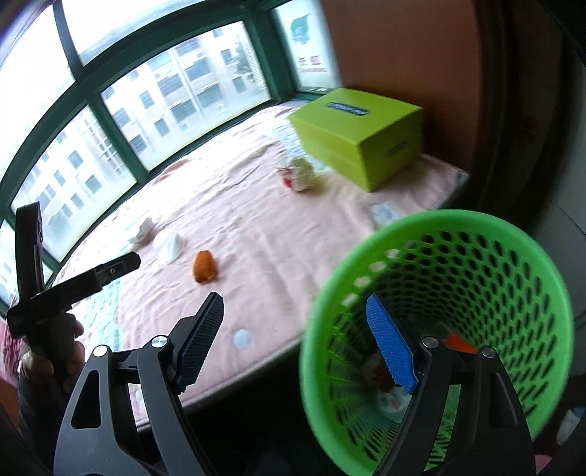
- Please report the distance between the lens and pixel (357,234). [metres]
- About 0.274 metres.
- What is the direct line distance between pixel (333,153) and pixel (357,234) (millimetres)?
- About 140 millimetres.
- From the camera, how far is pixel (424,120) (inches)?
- About 11.6 inches.
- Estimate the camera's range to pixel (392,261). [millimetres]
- About 232 millimetres.
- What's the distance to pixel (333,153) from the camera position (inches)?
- About 13.0 inches.
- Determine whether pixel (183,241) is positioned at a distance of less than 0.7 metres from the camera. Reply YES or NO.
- YES.
